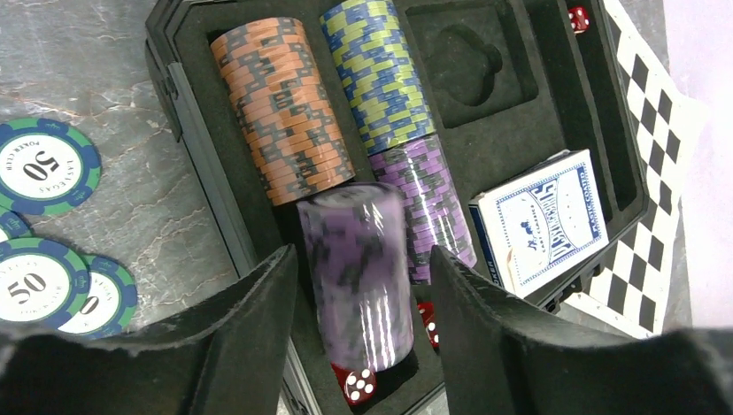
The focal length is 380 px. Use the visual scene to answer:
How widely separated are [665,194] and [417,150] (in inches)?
18.28

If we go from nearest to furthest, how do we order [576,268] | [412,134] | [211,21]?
[211,21], [412,134], [576,268]

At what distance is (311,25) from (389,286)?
0.388 feet

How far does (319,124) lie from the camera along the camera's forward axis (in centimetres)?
14.9

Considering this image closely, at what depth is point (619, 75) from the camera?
313mm

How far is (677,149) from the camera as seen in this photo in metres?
0.498

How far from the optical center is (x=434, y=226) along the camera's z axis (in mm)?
177

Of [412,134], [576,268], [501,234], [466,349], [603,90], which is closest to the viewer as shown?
[466,349]

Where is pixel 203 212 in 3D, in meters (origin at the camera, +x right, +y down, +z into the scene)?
(-0.082, 0.003, 0.192)

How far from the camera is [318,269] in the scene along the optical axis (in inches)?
5.73

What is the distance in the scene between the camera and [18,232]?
0.500 feet

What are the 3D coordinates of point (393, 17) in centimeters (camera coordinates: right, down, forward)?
(1.2, -8.6, 17.3)

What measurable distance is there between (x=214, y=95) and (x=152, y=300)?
102 mm

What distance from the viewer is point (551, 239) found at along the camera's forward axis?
9.01 inches

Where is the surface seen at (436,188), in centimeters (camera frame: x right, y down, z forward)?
(3.2, -0.9, 17.7)

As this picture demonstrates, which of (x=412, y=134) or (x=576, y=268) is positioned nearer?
(x=412, y=134)

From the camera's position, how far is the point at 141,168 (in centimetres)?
17.8

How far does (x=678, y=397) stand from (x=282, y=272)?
0.101 meters

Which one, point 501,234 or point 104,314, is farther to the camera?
point 501,234

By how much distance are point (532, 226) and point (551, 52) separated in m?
0.147

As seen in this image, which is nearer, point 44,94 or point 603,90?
point 44,94

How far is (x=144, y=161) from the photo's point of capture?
0.587ft

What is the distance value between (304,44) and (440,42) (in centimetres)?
11.6
